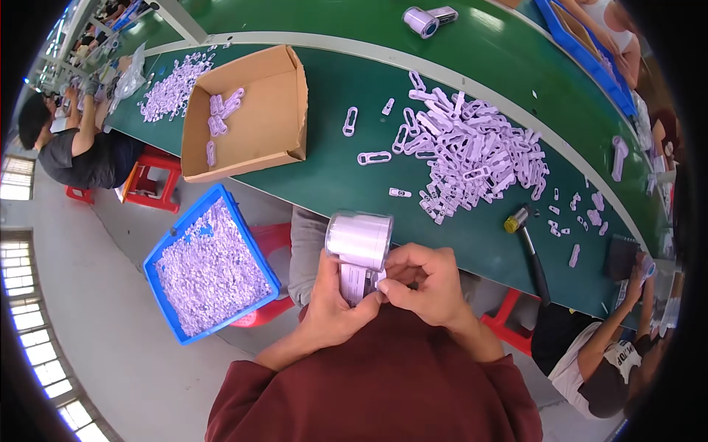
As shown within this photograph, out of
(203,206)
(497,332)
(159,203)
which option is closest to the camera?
(203,206)

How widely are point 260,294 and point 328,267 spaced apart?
0.46 metres

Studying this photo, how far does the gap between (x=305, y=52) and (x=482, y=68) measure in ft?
1.19

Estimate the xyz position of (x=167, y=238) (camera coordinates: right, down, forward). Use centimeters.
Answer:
(-61.0, 8.2, 59.3)

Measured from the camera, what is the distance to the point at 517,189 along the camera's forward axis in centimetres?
31.4

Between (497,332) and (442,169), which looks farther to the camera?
(497,332)

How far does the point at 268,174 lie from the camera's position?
0.37 m

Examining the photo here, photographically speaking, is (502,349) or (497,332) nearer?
(502,349)

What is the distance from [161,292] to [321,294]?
2.600 feet

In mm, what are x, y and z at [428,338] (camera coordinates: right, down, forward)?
(131, 196, 300)

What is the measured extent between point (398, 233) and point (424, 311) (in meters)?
0.15

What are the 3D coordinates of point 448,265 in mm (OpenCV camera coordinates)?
(108, 54, 217)

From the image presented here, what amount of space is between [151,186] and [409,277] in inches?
65.10

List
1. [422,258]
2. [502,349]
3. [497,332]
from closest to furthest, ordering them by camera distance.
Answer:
[422,258] < [502,349] < [497,332]

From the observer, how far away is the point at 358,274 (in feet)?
0.79

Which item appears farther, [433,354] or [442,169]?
[442,169]

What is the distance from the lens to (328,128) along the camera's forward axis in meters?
0.36

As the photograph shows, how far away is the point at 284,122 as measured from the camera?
0.36m

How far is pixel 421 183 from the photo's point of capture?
1.097 ft

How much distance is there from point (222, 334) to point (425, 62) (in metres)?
1.41

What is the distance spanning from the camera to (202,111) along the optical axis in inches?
13.87

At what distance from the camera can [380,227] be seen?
20.9cm

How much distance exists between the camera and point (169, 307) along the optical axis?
1.991 ft
